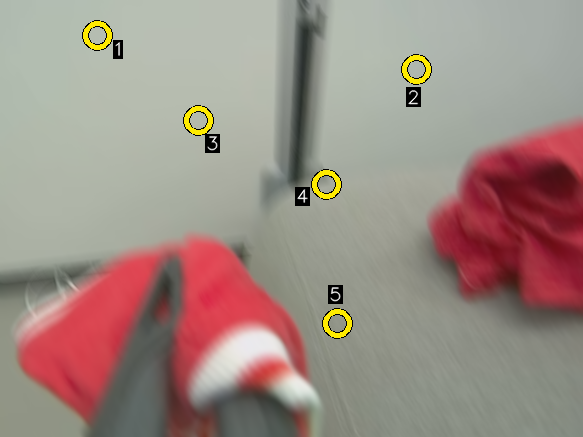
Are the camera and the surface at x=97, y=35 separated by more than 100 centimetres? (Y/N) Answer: N
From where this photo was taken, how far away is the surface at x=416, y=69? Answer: 77.7 centimetres
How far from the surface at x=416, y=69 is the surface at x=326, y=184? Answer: 35.7 centimetres
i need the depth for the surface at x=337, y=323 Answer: 34.1 centimetres
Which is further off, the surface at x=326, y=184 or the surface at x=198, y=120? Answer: The surface at x=198, y=120
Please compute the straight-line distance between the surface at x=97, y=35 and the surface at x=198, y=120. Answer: 20.8 centimetres
